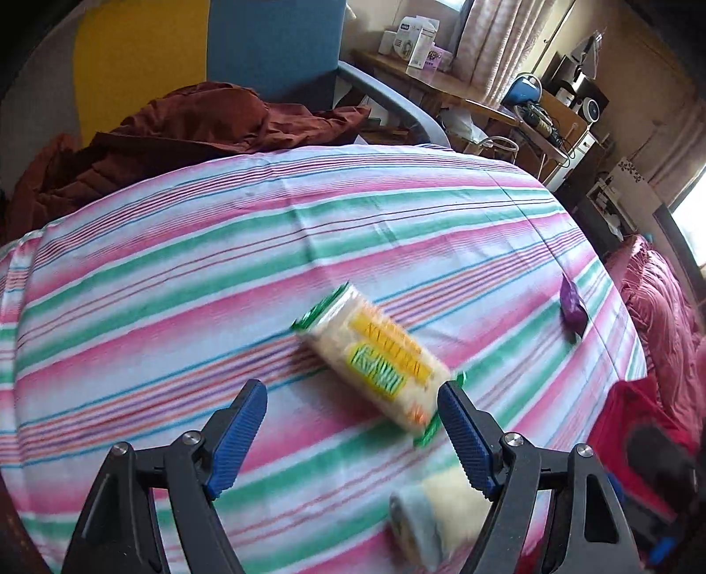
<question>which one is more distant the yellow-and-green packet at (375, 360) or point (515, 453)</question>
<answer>yellow-and-green packet at (375, 360)</answer>
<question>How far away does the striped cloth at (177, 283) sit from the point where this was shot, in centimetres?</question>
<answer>16.2</answer>
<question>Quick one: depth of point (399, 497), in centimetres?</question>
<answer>11.3</answer>
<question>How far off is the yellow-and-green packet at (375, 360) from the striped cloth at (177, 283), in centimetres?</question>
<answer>14.5</answer>
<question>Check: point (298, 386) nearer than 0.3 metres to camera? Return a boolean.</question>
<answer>true</answer>
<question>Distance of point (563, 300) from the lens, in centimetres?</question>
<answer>23.9</answer>
